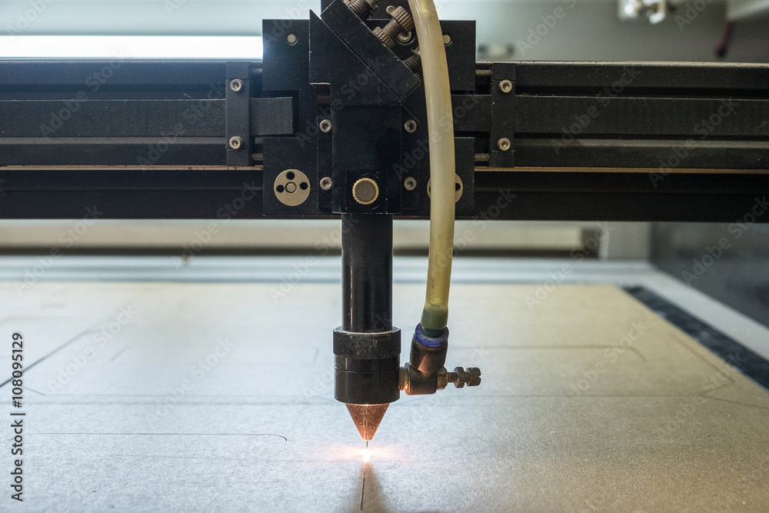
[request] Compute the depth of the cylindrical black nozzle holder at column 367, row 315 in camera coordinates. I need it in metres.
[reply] Somewhere near 0.364 m.
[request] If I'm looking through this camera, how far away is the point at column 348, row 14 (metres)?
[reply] It's roughly 0.340 m from the lens.
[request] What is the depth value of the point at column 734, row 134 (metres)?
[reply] 0.373 m.
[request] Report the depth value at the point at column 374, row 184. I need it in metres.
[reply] It's roughly 0.345 m from the lens.
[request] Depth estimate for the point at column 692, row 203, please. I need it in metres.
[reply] The camera is 0.411 m from the point at column 692, row 203.
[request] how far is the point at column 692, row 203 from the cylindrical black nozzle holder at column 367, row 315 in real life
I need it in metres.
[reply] It's about 0.169 m.
